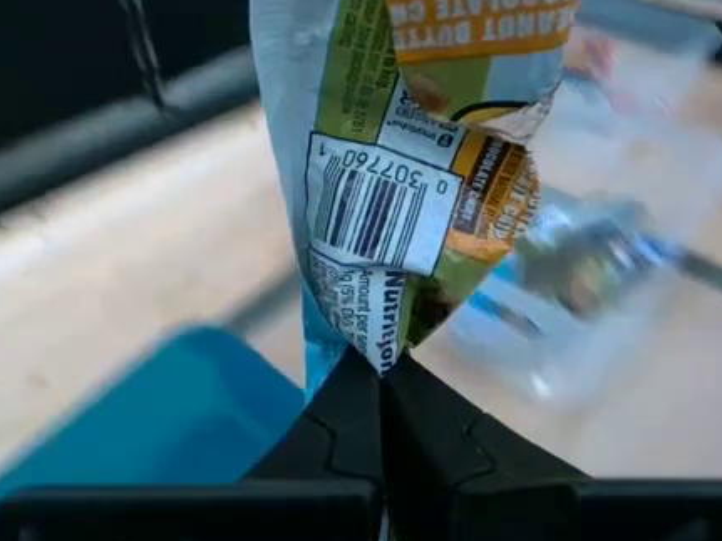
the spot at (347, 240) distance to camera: 3.5 in
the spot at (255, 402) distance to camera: 10.2 in
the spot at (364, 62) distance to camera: 3.4 in
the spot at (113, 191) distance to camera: 16.5 in
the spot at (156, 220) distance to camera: 15.7 in
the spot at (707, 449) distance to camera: 11.5 in
